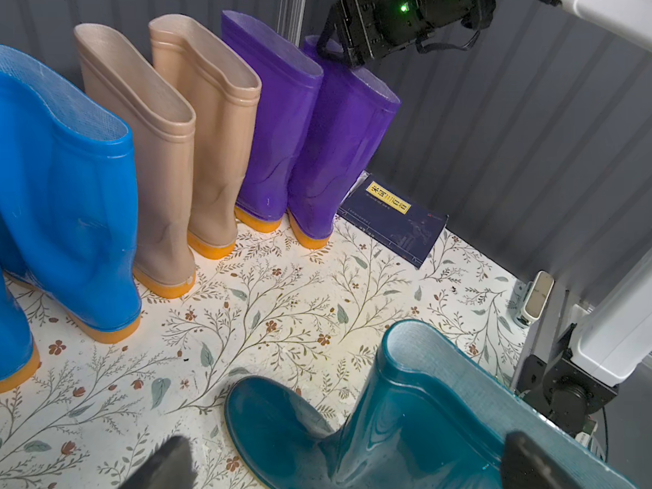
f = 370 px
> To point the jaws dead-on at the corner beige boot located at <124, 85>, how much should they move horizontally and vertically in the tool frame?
Slide 18.7cm to the left and 5.9cm up.
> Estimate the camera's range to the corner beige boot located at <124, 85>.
The camera is 31.2cm from the corner beige boot located at <124, 85>.
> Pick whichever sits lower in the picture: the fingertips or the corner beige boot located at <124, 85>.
The fingertips are lower in the picture.
